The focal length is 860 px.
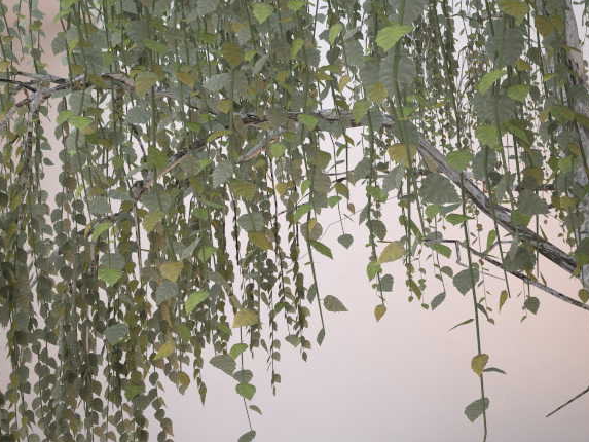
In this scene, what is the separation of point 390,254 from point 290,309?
132 cm

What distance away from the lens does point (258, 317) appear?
0.89 m

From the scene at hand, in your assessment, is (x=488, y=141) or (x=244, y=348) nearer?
(x=488, y=141)

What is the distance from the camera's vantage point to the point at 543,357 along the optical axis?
3.86m

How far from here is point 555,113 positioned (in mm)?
978

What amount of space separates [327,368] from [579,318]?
3.99 ft

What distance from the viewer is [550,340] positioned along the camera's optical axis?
386 cm

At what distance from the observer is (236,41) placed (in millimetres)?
1154

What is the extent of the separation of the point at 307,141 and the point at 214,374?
1194 mm

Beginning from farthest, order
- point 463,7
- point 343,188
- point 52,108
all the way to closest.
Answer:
point 52,108 → point 463,7 → point 343,188

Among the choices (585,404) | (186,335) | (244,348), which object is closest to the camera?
(186,335)

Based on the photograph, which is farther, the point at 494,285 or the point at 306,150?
the point at 494,285

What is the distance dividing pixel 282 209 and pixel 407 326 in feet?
2.73

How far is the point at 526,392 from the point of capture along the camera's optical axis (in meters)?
3.87

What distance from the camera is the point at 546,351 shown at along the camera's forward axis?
3.86 metres

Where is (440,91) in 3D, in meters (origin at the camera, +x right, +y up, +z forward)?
(0.35, 0.32, 2.19)

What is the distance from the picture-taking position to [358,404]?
414 cm

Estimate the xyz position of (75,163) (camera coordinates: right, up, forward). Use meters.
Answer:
(-0.28, 0.07, 1.30)

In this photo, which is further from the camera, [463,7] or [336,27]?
[463,7]

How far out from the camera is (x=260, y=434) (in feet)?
14.1

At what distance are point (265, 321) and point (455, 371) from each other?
0.95 m

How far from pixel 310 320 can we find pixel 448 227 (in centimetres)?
78

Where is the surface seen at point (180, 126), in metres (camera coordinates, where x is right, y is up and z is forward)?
(-0.53, 0.44, 4.58)
